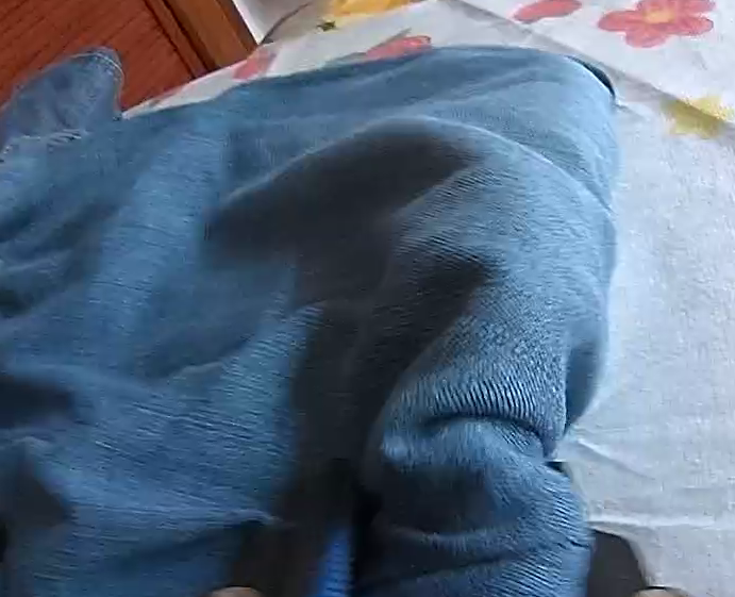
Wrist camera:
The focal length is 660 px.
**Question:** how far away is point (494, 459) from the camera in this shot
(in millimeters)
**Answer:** about 99 mm

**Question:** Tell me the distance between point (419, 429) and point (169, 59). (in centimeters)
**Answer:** about 150.8 cm

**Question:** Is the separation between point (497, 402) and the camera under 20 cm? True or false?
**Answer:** true

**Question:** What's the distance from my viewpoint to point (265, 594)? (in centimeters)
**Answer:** about 8.7 cm

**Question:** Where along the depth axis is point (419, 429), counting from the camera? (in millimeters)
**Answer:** about 107 mm

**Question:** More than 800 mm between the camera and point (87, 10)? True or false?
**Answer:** true

